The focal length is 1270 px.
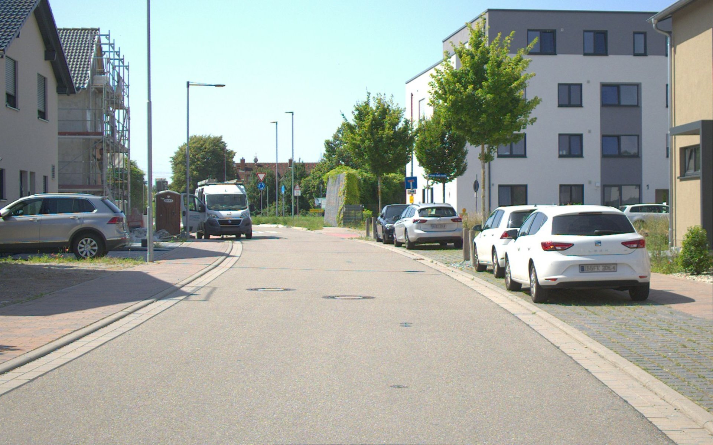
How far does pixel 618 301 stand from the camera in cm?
1924

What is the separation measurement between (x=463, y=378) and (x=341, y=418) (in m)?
2.29

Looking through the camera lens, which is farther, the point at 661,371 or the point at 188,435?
the point at 661,371

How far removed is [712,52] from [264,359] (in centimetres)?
2167

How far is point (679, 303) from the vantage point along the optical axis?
61.3ft

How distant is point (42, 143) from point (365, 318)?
23715mm

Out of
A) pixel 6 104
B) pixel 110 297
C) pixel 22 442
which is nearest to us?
pixel 22 442

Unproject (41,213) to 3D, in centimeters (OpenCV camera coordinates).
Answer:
(-758, -12, 3078)

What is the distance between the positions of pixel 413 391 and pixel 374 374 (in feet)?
3.30

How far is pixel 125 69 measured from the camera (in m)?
52.2

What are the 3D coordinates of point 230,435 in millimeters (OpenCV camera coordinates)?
(-808, 1406, 8283)

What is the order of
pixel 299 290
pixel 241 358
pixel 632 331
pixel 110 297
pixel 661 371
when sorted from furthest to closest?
pixel 299 290 → pixel 110 297 → pixel 632 331 → pixel 241 358 → pixel 661 371

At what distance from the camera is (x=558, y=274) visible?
61.3 ft

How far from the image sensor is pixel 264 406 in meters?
9.43

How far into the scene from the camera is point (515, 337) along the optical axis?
14736 millimetres

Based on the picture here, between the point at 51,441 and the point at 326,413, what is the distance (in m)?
2.14

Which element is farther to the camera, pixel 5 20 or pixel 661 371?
pixel 5 20

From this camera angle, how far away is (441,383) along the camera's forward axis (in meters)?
10.9

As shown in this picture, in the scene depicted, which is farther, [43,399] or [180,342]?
[180,342]

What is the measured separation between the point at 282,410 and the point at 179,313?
306 inches

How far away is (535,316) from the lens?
17.4 meters

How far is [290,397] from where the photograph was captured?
9915 mm

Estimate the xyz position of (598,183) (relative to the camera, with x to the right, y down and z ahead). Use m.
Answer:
(13.82, -1.93, 71.82)
